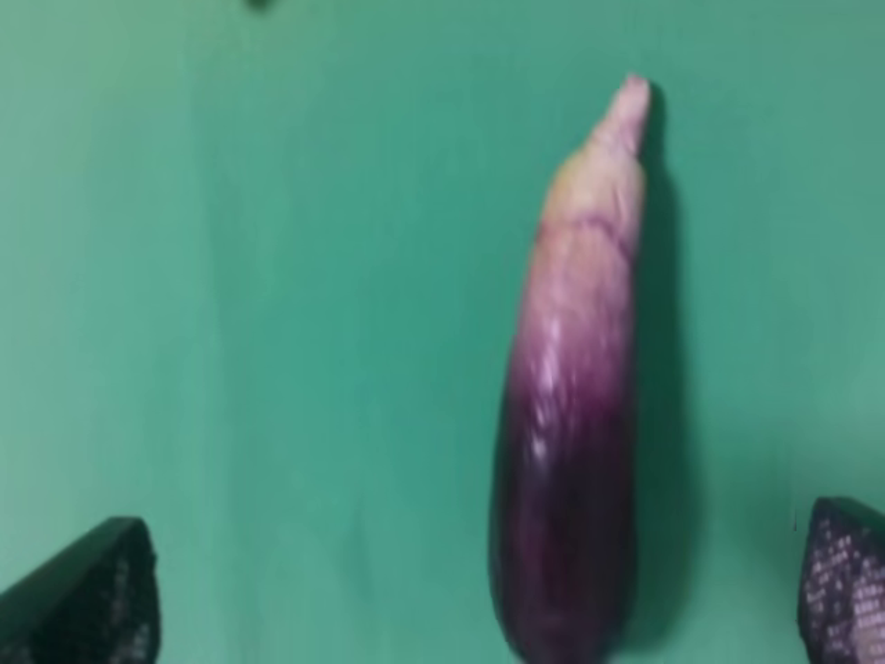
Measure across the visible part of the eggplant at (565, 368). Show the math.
Real size ~ 3.3 cm
Opposite edges: (507, 367), (632, 370)
Size in the image = sqrt((632 - 507)**2 + (370 - 367)**2) = 125 px
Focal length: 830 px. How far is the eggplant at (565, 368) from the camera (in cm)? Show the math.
Depth = focal length * real size / size in the image = 830 * 3.3 / 125 = 21.9 cm
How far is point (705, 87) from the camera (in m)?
0.225
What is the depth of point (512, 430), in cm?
22.3
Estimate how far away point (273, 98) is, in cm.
25.4
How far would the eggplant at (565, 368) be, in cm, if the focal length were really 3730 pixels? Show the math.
Depth = focal length * real size / size in the image = 3730 * 3.3 / 125 = 98.5 cm
